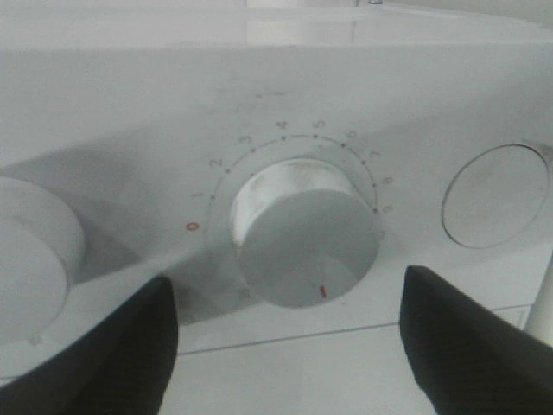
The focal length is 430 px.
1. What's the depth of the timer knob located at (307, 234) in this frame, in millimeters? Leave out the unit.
106
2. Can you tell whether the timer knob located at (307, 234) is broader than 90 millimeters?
No
